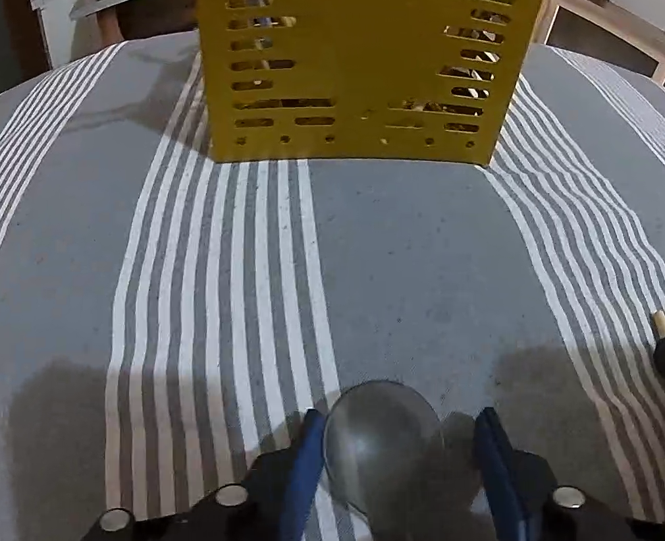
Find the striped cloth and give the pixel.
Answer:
(70, 296)

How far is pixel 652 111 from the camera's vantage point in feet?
0.992

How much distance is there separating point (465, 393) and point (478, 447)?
0.083 ft

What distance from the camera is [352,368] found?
0.133 metres

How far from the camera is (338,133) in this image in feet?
0.651

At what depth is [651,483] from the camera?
10.0 cm

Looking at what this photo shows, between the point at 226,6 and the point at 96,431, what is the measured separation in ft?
0.560

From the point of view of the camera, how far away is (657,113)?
0.994 ft

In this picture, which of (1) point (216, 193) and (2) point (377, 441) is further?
(1) point (216, 193)

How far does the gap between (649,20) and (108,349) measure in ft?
7.110

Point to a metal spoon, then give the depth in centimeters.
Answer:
[383,448], 10.7 centimeters

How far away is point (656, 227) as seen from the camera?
18.6cm

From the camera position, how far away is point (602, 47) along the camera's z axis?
3.505 feet

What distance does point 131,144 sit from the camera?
21.6 centimetres

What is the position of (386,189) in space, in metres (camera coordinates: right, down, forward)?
(0.025, -0.039, 0.192)

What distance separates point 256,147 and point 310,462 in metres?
0.157

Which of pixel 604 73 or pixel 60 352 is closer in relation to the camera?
pixel 60 352

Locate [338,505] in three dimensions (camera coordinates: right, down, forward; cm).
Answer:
(0.0, 6.8, 10.5)
